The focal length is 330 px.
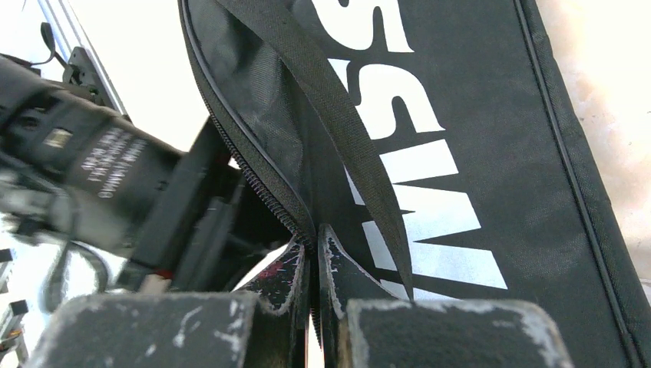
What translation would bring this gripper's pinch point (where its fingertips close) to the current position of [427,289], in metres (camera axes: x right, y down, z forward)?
(0.078, 0.054, 0.091)

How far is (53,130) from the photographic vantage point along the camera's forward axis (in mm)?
123

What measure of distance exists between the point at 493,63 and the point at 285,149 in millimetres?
157

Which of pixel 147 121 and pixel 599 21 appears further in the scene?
pixel 147 121

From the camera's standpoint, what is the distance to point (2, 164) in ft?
0.39

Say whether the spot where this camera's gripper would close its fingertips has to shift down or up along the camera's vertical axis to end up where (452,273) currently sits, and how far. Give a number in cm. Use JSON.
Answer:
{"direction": "down", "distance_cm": 4.0}

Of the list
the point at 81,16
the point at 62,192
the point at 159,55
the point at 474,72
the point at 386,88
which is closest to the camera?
the point at 62,192

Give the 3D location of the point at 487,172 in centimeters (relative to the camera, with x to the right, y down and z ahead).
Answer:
(10.6, -0.9, 21.6)

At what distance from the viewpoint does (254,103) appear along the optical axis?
0.14 meters

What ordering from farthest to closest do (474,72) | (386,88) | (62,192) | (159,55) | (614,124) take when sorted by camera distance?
1. (159,55)
2. (386,88)
3. (474,72)
4. (614,124)
5. (62,192)

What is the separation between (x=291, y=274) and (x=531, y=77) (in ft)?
0.65

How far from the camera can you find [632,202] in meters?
0.18

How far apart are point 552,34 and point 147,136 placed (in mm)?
231

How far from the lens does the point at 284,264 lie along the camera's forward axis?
0.320 ft

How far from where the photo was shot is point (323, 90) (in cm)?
13.4

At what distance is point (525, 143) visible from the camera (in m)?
0.20

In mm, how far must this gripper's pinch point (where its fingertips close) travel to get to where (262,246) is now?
25

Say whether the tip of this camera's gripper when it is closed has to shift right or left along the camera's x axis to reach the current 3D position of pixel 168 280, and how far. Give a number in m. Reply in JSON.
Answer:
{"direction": "left", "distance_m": 0.052}

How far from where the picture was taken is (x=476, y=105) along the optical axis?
8.58 inches

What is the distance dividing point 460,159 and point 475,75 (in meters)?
0.06

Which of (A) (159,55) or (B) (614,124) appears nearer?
(B) (614,124)

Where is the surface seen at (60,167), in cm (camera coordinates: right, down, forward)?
(-9.8, -0.7, 12.1)

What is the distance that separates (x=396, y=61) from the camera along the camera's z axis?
0.25m

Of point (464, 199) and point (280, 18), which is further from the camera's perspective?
point (464, 199)

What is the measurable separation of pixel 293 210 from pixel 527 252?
0.532 ft

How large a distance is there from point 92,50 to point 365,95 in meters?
0.45

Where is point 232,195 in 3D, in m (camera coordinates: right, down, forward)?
(-0.040, 0.004, 0.142)
